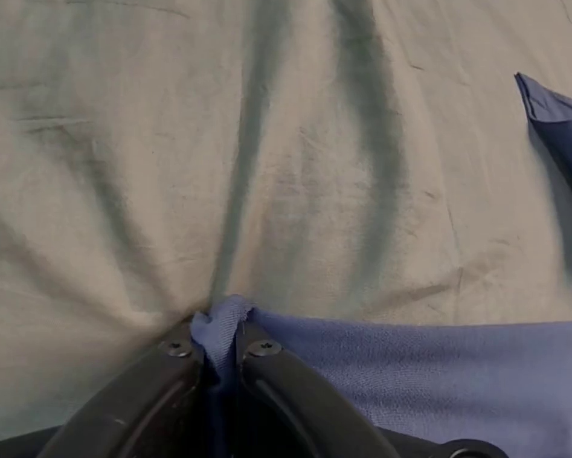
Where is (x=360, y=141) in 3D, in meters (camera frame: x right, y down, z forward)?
(0.033, -0.037, 0.144)

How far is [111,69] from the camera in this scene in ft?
0.336

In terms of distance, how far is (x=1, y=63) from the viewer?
3.36 inches

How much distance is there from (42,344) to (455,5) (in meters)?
0.279

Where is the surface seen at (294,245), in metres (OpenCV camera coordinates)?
(0.003, 0.006, 0.132)

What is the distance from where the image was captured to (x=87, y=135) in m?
0.099

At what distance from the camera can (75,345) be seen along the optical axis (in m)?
0.099

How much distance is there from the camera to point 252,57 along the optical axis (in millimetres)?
127

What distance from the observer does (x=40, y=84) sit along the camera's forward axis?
92mm

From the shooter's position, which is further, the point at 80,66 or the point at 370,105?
the point at 370,105

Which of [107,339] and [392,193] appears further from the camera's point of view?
[392,193]

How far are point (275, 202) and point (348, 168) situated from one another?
0.115ft

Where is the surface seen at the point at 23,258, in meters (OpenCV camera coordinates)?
(-0.082, 0.013, 0.088)

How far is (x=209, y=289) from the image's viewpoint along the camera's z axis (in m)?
0.123

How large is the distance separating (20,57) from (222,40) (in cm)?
8.2

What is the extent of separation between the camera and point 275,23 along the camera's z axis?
12.9cm

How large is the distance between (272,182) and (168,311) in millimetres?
60

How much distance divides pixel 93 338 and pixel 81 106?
0.266ft

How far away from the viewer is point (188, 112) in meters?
0.117

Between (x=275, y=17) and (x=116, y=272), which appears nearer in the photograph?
(x=116, y=272)
